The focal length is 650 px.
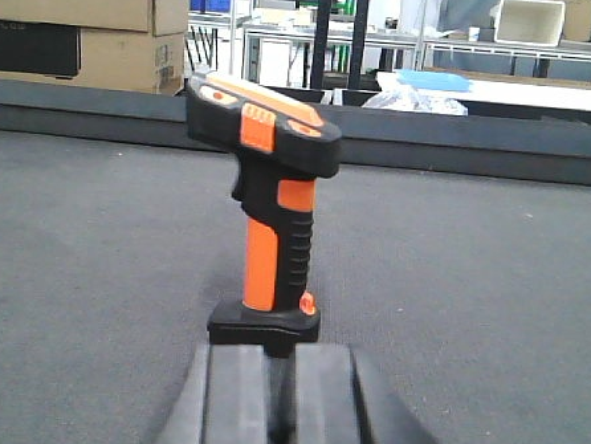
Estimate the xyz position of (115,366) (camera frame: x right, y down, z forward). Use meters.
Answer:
(-0.116, 0.094, 0.425)

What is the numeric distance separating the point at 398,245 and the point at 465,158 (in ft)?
1.148

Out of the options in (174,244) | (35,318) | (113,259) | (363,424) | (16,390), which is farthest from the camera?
(174,244)

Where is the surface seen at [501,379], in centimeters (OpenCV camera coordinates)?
(13.8, 10.6, 44.5)

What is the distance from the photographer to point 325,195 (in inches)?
31.92

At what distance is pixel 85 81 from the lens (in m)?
1.003

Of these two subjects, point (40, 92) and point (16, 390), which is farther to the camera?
point (40, 92)

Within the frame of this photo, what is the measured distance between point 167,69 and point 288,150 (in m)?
0.766

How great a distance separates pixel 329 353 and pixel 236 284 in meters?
0.453

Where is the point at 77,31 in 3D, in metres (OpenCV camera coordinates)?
(-0.327, -0.287, 0.979)

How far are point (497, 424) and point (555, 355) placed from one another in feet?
0.362

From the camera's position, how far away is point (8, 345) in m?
0.439

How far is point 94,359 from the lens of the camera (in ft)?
1.414

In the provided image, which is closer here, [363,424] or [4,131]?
[363,424]

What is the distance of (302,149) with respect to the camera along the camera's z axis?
39.6cm

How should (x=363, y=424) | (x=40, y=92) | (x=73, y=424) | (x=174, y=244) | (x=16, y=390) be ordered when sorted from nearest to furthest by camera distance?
(x=363, y=424) < (x=73, y=424) < (x=16, y=390) < (x=174, y=244) < (x=40, y=92)

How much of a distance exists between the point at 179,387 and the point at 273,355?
7.2cm

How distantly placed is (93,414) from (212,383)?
1.014ft

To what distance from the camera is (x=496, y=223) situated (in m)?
0.760

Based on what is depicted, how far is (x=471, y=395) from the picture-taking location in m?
0.424

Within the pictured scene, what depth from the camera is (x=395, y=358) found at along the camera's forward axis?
0.462m

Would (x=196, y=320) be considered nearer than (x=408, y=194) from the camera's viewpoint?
Yes

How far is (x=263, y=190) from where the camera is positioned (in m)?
0.419
